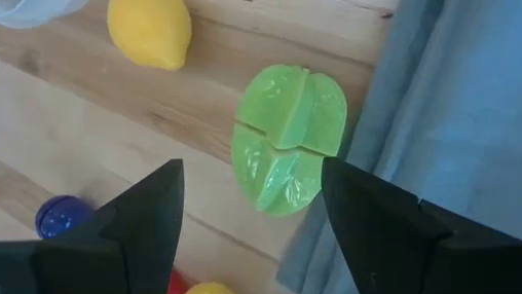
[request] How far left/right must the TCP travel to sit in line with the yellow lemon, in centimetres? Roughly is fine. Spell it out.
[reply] left: five centimetres
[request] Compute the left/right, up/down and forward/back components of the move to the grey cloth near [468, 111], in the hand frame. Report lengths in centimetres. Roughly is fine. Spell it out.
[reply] right: nine centimetres, up: one centimetre, forward: three centimetres
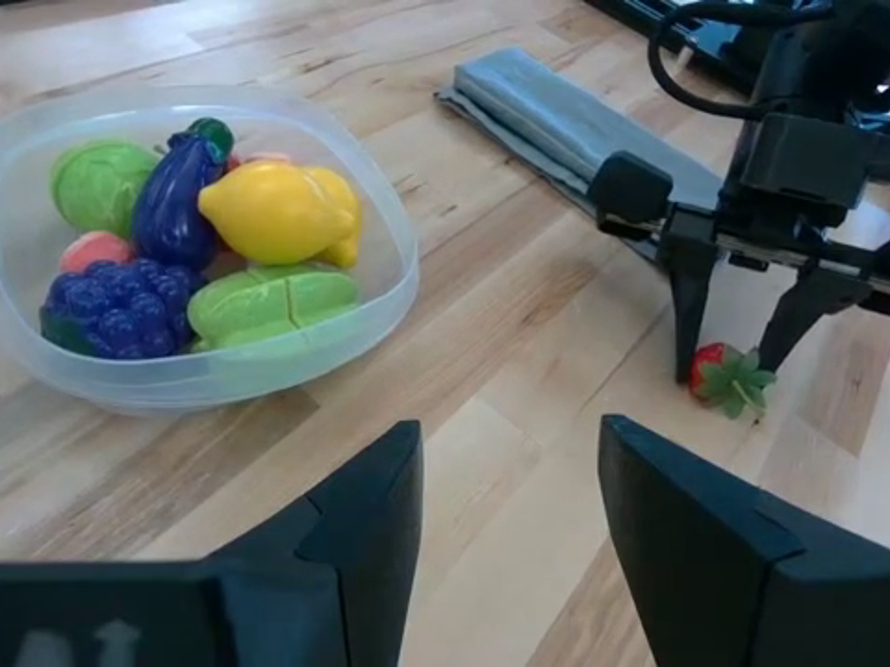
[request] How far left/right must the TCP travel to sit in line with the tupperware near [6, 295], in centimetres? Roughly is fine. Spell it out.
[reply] left: seventeen centimetres
